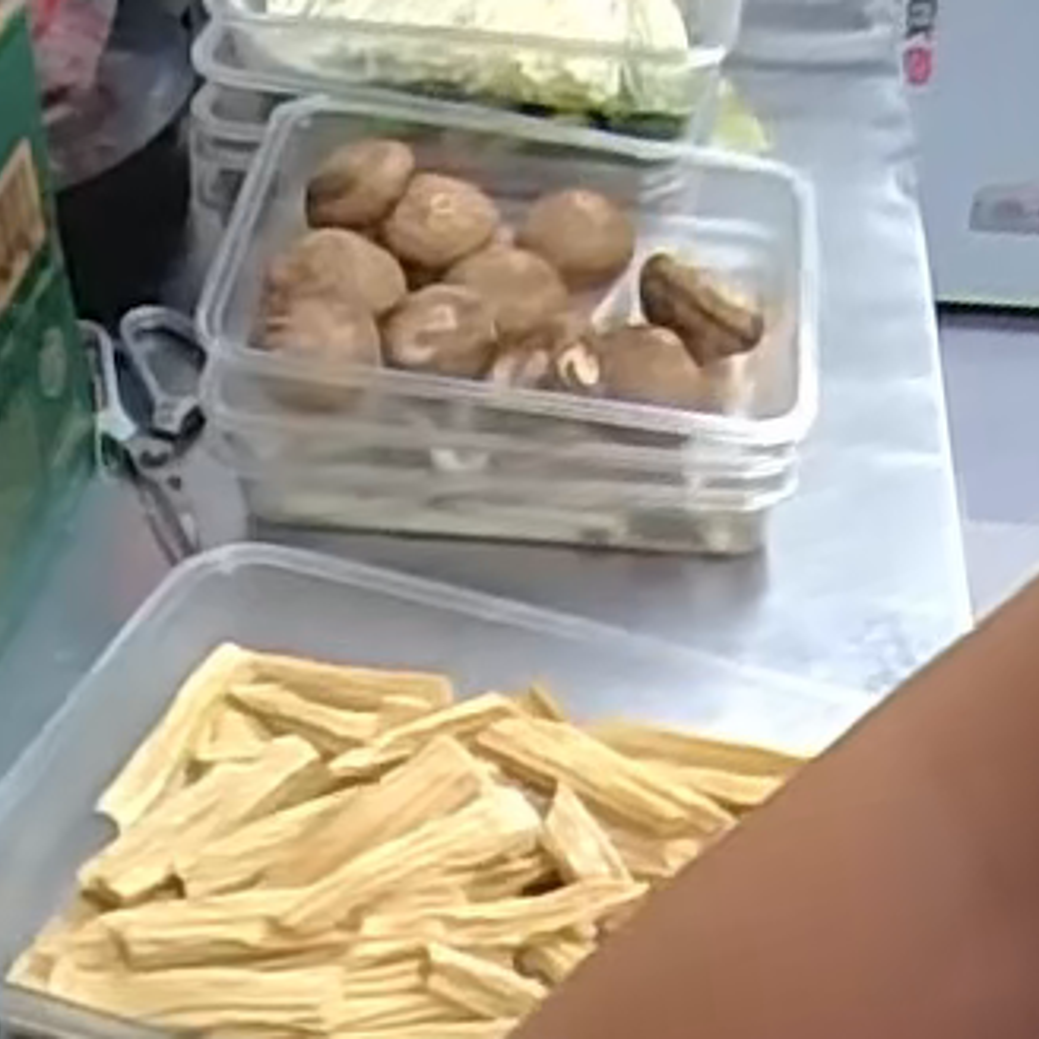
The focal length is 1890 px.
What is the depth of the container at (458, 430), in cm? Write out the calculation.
Edges: (195, 325), (819, 325)
Real span ~ 29.1 cm
Span in pixels = 819 - 195 = 624 px
Distance = focal length * real span / span in pixels = 1890 * 29.1 / 624 = 88.1 cm
